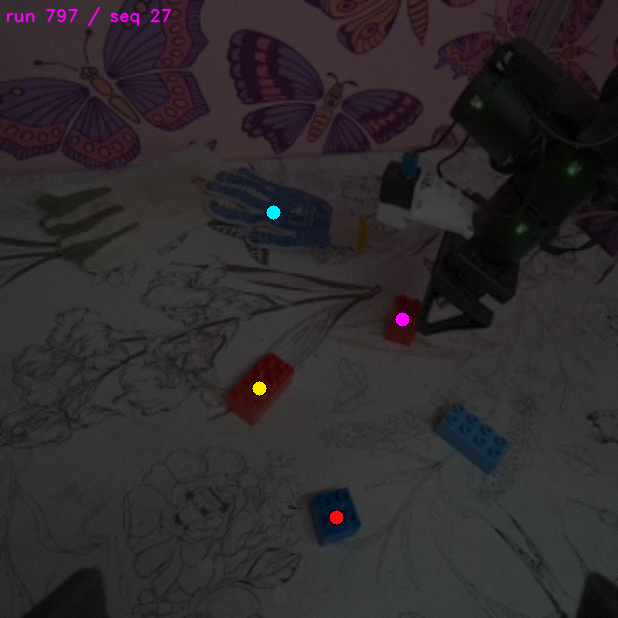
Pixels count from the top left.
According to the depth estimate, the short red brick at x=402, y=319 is 53 centimetres from the camera.
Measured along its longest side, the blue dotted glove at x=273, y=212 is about 21 centimetres.
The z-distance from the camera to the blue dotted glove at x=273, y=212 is 63 centimetres.
